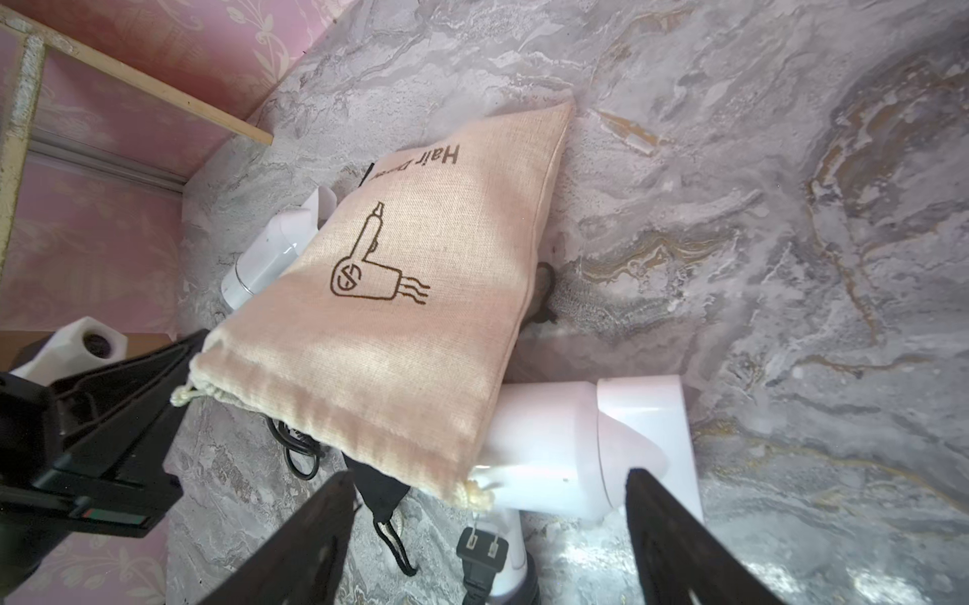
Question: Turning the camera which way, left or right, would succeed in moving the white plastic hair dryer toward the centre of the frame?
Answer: left

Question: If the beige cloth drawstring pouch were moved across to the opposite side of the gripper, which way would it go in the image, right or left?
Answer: right

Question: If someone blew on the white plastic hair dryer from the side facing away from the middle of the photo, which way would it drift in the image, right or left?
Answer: right

